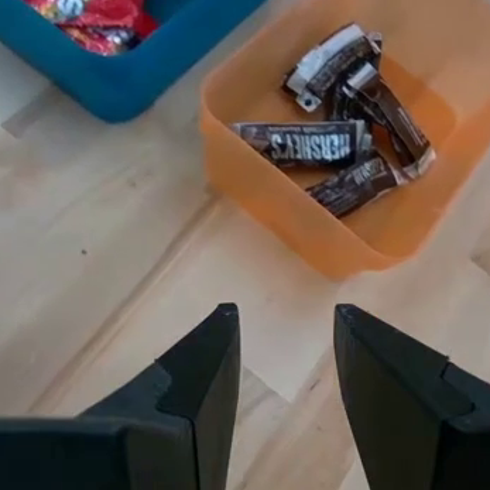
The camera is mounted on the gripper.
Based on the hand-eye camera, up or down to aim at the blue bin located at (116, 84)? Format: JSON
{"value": "up"}
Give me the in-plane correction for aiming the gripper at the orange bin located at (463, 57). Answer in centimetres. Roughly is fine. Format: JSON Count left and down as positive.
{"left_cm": -13, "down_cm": -7}
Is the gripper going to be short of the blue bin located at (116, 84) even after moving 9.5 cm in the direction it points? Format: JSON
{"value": true}
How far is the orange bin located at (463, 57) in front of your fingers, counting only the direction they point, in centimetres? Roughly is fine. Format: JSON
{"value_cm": 23}
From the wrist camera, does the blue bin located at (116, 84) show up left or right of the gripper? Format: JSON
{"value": "left"}
